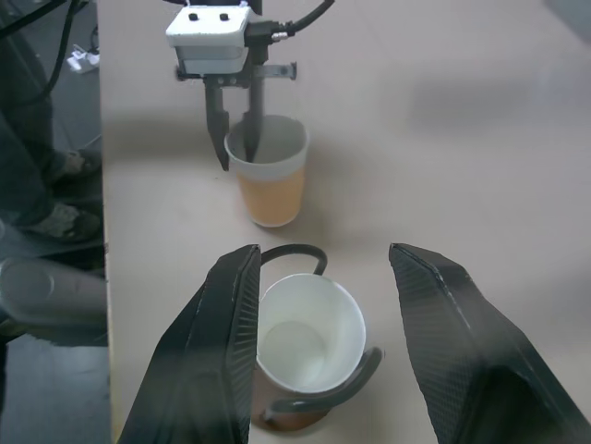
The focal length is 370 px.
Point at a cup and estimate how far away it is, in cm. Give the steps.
Position in the image: (271, 179)
Endpoints: (239, 181), (306, 159)
Size in the image = sqrt((306 - 239)**2 + (181 - 159)**2) = 71 px
Physical size ~ 6.0 cm
Distance from the camera = focal length * physical size / size in the image = 370 * 6.0 / 71 = 31.3 cm
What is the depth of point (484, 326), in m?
0.064
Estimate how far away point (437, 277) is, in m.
0.075
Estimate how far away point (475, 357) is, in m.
0.062
